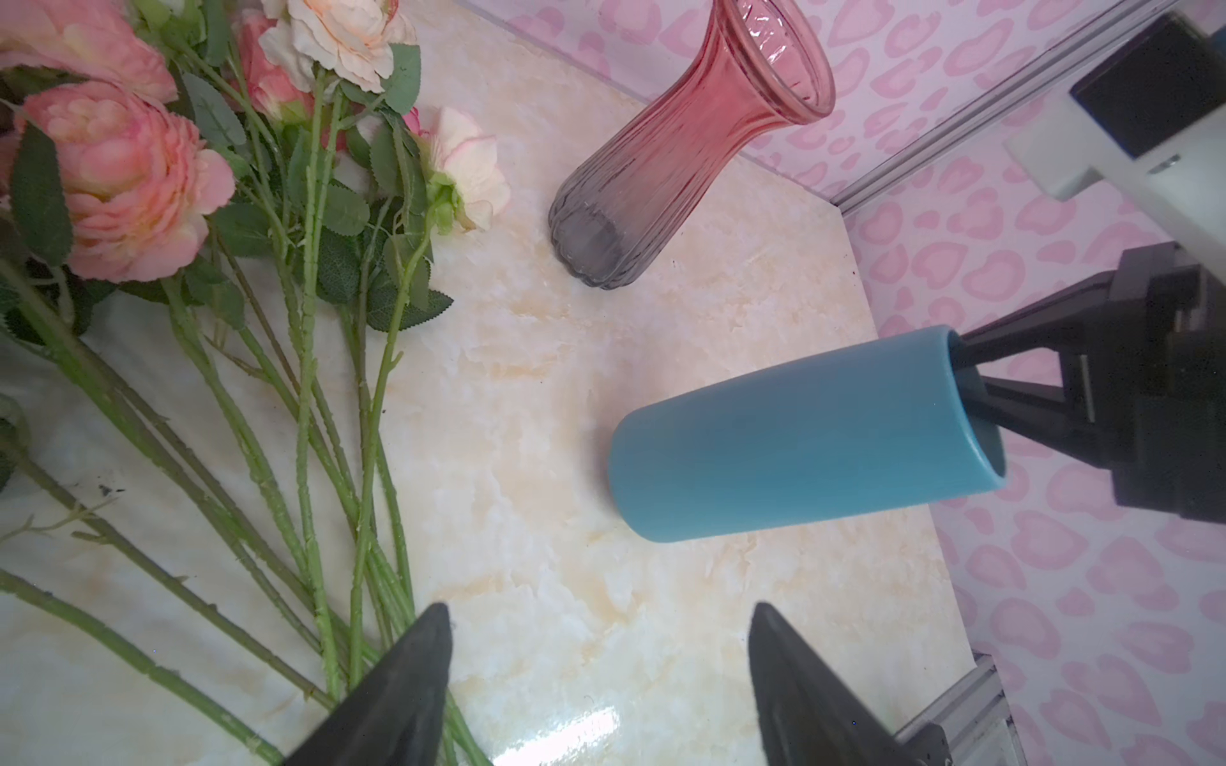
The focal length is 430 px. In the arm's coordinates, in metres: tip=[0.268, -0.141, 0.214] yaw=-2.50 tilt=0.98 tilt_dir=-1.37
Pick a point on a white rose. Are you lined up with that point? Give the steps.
White rose: pixel (461, 147)
Spot straight below the gripper: (405, 595)
Offset right in the image ≈ -0.013 m, ignoring height (the point only appears right of the landing spot because of the viewpoint)
Offset up in the image ≈ 0.273 m
Image right, in the arm's axes = (cos(yaw), sin(yaw)) = (cos(-2.50), sin(-2.50)) = (-0.801, -0.598)
Image up, in the arm's axes = (-sin(yaw), cos(yaw)) = (0.598, -0.801)
Move = offset right × image right + offset up × image up = -0.013 × (-0.801, -0.598) + 0.273 × (0.598, -0.801) = (0.174, -0.211) m
Target = tip + move = (0.268, -0.141) + (0.174, -0.211) = (0.442, -0.352) m
Distance to move = √(0.174² + (-0.211)²) = 0.273 m
Lined up (within 0.02 m)? 0.273 ≥ 0.02, so no
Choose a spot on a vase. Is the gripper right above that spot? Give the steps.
Vase: pixel (755, 83)
Spot straight below the gripper: (405, 595)
Offset right in the image ≈ 0.101 m
Offset up in the image ≈ 0.237 m
Image right, in the arm's axes = (cos(yaw), sin(yaw)) = (cos(-2.50), sin(-2.50)) = (-0.801, -0.598)
Image up, in the arm's axes = (-sin(yaw), cos(yaw)) = (0.598, -0.801)
Move = offset right × image right + offset up × image up = 0.101 × (-0.801, -0.598) + 0.237 × (0.598, -0.801) = (0.061, -0.250) m
Target = tip + move = (0.268, -0.141) + (0.061, -0.250) = (0.329, -0.391) m
Distance to move = √(0.061² + (-0.250)²) = 0.257 m
Lined up (within 0.02 m)? 0.257 ≥ 0.02, so no
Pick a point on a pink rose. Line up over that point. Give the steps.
Pink rose: pixel (142, 177)
Spot straight below the gripper: (405, 595)
Offset right in the image ≈ -0.138 m
Offset up in the image ≈ 0.151 m
Image right, in the arm's axes = (cos(yaw), sin(yaw)) = (cos(-2.50), sin(-2.50)) = (-0.801, -0.598)
Image up, in the arm's axes = (-sin(yaw), cos(yaw)) = (0.598, -0.801)
Move = offset right × image right + offset up × image up = -0.138 × (-0.801, -0.598) + 0.151 × (0.598, -0.801) = (0.201, -0.038) m
Target = tip + move = (0.268, -0.141) + (0.201, -0.038) = (0.469, -0.179) m
Distance to move = √(0.201² + (-0.038)²) = 0.205 m
Lined up to begin with (within 0.02 m)? 0.205 ≥ 0.02, so no
